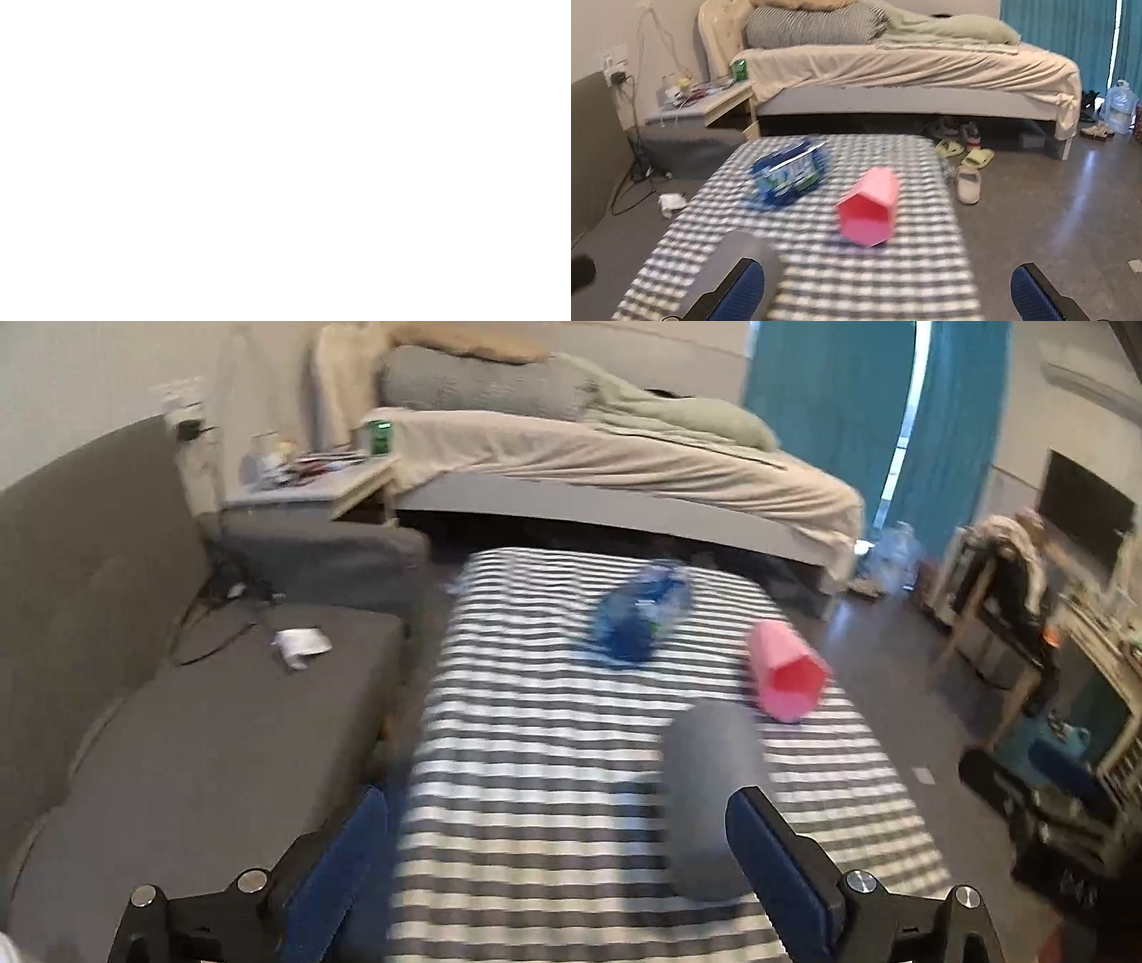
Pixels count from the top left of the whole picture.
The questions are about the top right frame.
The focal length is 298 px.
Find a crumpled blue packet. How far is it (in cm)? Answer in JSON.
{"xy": [788, 177], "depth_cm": 37.6}
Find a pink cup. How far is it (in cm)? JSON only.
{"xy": [868, 209], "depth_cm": 30.7}
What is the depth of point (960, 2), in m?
2.510
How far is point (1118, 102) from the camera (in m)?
1.963
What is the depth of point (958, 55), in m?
1.374
